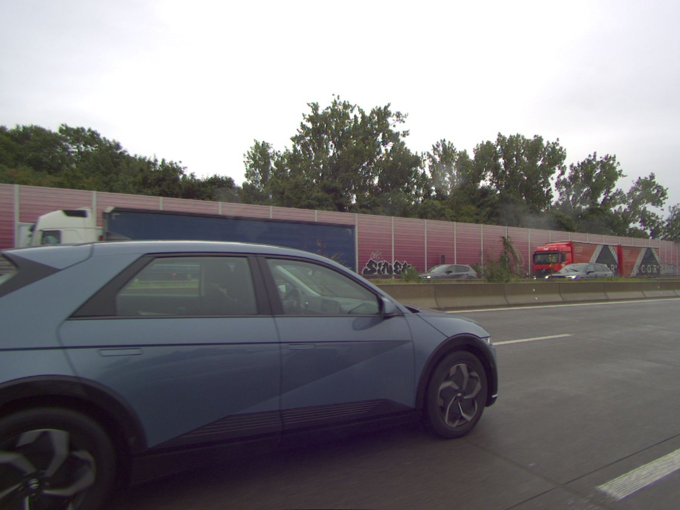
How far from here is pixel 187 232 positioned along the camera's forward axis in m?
20.7

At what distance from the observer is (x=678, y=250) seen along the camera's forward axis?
70395mm

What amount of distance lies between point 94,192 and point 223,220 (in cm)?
1098

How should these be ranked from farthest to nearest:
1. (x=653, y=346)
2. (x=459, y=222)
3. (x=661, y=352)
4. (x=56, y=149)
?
(x=56, y=149), (x=459, y=222), (x=653, y=346), (x=661, y=352)

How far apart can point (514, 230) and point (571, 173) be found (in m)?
37.1

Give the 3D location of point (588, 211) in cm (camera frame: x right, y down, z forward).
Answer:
(3634, -620, 6221)

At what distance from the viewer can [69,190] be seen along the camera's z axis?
25697 mm

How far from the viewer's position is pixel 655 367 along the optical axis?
19.9ft

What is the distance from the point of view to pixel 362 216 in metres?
37.2

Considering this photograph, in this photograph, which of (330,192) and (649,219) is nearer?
(330,192)

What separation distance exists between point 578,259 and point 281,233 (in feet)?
96.2

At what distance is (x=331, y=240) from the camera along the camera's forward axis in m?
25.0

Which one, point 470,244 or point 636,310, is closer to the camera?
point 636,310

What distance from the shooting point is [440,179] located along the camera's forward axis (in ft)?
238

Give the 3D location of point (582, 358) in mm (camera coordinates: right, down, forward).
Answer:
(3737, 1538, 6526)

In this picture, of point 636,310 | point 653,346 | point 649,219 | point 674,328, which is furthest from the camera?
point 649,219

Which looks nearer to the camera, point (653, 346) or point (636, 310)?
point (653, 346)

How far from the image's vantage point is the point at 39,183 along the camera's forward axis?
81.8ft

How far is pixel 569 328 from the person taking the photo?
9569mm

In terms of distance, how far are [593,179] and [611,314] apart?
6654 centimetres

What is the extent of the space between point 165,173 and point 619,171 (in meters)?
79.6

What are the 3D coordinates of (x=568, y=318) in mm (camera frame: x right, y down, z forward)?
(6128, 1634, 11377)

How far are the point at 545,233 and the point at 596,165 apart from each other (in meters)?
29.2
